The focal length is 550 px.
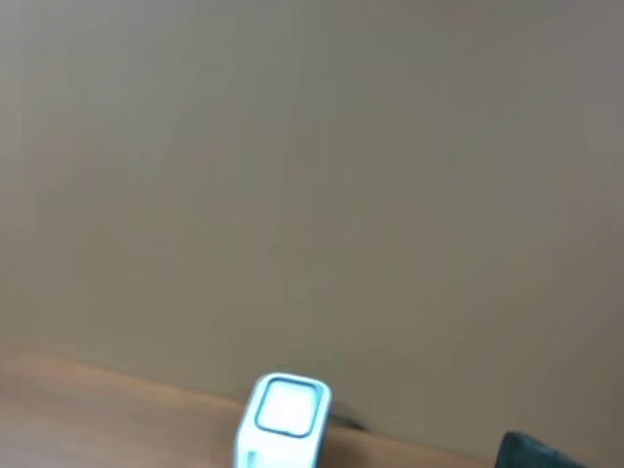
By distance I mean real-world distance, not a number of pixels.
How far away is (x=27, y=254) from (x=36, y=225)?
5.5 cm

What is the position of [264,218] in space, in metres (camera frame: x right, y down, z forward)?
(-0.063, -0.019, 0.695)

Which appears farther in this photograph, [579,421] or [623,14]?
[579,421]

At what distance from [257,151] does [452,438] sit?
439 mm

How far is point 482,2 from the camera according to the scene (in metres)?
0.573

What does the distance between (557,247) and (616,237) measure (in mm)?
53

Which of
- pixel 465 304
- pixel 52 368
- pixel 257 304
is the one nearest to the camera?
pixel 465 304

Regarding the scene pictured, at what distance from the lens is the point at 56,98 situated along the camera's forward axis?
71.9 cm

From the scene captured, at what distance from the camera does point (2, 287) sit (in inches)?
33.28

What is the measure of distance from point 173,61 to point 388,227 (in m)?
0.331

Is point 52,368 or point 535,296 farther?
point 52,368

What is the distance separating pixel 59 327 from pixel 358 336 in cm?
48.8

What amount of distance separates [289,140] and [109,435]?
44.8 centimetres

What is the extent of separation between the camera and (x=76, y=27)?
68.1 cm

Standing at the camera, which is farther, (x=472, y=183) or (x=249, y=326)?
(x=249, y=326)

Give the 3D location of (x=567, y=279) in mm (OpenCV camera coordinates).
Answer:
(271, 50, 627)

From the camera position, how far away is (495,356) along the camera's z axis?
0.670 m

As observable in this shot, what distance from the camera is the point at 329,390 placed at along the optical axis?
0.738 m

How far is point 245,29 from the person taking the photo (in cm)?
63.3

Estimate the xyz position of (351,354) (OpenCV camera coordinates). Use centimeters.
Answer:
(4.9, 15.7, 71.7)

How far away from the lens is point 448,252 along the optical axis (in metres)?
0.650

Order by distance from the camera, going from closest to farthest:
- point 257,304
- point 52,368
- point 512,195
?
point 512,195, point 257,304, point 52,368

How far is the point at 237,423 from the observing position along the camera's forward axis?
73.2 cm
